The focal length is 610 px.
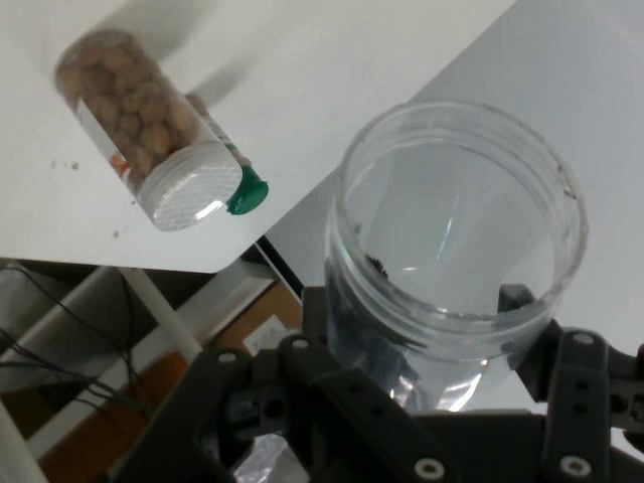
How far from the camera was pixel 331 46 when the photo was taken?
58.0 centimetres

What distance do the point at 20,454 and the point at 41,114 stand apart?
0.543 metres

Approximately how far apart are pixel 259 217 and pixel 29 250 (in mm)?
320

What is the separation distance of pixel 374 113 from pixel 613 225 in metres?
0.415

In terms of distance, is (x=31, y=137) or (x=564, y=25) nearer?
(x=31, y=137)

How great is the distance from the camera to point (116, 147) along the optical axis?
1.211ft

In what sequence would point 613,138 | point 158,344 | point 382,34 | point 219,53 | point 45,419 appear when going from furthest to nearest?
point 45,419 > point 158,344 > point 613,138 > point 382,34 > point 219,53

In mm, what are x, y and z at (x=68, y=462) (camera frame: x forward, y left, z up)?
(1359, 562, -491)

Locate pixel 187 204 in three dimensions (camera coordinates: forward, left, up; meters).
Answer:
(0.379, 0.084, 0.023)

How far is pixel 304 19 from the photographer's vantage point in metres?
0.518

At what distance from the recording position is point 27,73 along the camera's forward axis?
37.8 cm

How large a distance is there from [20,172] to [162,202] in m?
0.155

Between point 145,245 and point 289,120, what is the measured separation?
0.205m

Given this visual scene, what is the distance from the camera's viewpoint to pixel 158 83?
1.260 feet

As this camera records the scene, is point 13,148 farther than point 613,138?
No

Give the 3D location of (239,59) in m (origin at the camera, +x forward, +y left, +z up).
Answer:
(0.504, 0.068, 0.150)

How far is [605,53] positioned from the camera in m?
0.916

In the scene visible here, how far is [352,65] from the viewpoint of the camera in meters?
0.638

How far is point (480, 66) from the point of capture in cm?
98.2

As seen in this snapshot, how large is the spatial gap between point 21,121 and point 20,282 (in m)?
1.264

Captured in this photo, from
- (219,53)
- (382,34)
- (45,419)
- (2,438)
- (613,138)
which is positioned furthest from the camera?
(45,419)

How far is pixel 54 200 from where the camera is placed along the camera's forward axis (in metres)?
0.497

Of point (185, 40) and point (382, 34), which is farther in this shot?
point (382, 34)
